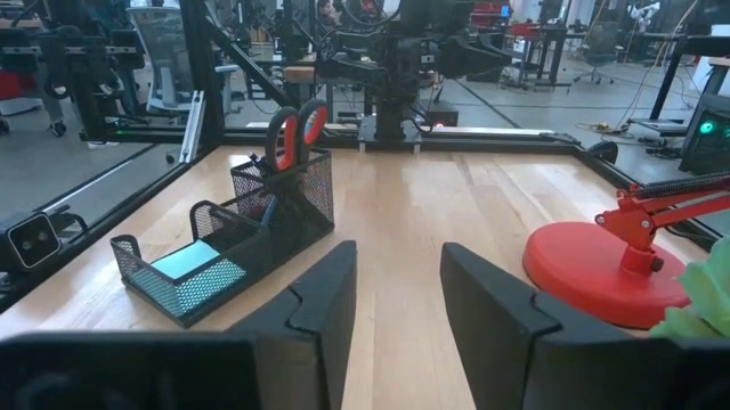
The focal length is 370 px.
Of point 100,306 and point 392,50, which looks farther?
point 392,50

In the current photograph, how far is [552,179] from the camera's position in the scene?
0.624 metres

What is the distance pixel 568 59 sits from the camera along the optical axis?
179.74 inches

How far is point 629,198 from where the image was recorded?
33.0 cm

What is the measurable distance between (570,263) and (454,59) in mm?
340

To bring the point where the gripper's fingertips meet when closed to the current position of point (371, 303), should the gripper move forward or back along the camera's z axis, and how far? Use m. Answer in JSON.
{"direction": "forward", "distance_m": 0.229}

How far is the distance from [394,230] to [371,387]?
0.231 metres

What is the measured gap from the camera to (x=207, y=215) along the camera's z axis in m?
0.412

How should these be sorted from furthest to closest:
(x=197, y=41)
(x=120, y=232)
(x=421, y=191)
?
1. (x=197, y=41)
2. (x=421, y=191)
3. (x=120, y=232)

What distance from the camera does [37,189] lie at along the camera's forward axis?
8.484ft

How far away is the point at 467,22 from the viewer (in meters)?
0.557

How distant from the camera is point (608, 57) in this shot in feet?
14.128

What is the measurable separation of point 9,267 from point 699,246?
29.15 inches

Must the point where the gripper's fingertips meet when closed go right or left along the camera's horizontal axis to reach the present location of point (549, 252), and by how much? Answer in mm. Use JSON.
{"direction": "right", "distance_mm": 178}

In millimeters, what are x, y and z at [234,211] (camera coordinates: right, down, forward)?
(-145, 7, 409)

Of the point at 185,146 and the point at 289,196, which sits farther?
the point at 185,146

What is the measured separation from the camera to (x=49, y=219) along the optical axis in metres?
0.390

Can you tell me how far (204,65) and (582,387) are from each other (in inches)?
32.30

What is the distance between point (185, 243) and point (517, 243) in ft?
1.294

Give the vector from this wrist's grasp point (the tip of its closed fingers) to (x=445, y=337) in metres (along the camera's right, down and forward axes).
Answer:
(0.056, 0.091, 0.191)

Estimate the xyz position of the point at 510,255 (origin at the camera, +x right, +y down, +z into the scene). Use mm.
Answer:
(165, 58, 413)

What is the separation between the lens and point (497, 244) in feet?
1.427

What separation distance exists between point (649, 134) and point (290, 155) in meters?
4.952

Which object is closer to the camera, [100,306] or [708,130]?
[100,306]

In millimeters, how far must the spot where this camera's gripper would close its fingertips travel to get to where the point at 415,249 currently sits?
319

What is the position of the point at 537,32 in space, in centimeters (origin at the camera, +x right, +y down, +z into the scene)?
(198.2, -196.6, 414.5)

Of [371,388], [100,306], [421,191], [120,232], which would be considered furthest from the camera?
[421,191]
